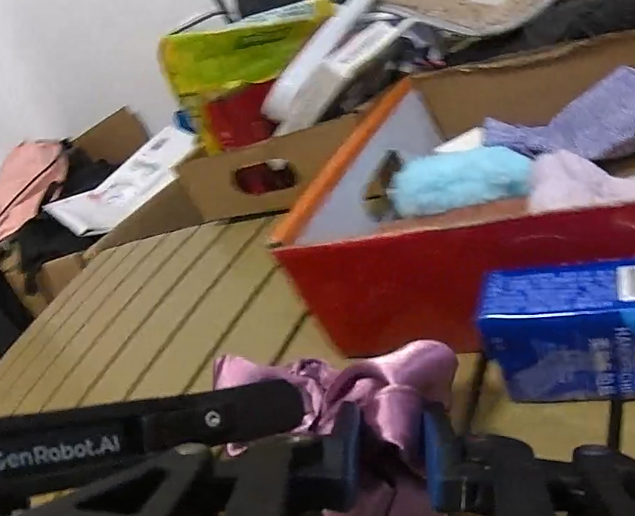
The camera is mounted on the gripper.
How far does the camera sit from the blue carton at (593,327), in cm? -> 13.6
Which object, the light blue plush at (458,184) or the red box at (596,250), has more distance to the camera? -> light blue plush
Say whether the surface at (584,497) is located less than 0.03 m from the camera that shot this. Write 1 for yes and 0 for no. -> 0
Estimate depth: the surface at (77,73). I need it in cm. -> 136.2
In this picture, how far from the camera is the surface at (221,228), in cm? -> 50.2
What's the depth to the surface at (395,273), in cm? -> 19.5
